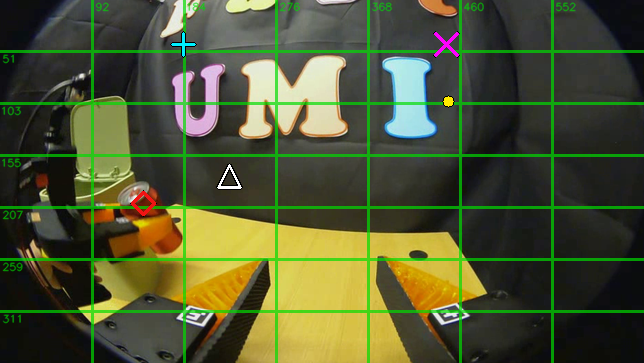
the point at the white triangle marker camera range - 73.9 cm
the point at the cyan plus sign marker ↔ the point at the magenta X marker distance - 102.6 cm
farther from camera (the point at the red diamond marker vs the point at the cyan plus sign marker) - the point at the cyan plus sign marker
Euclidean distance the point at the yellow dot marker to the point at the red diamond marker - 76.4 cm
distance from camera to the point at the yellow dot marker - 55.8 cm
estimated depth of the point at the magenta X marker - 51.6 cm
